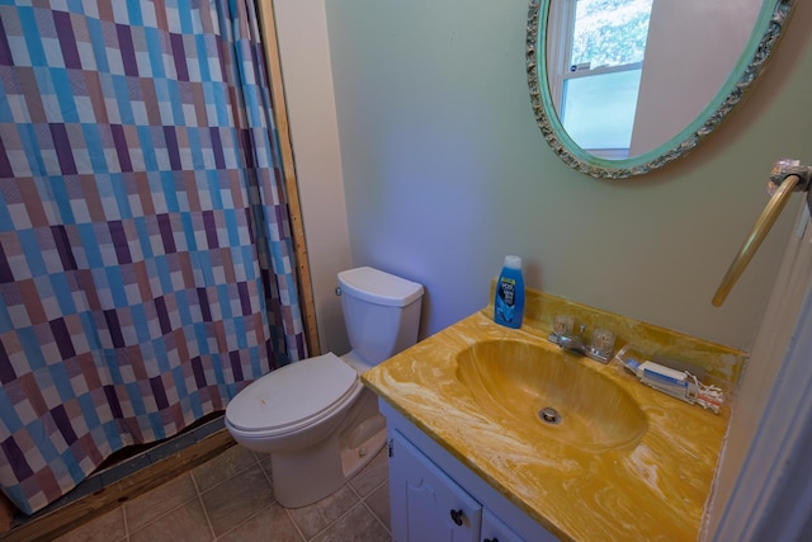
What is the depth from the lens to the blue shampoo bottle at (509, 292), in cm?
101.0
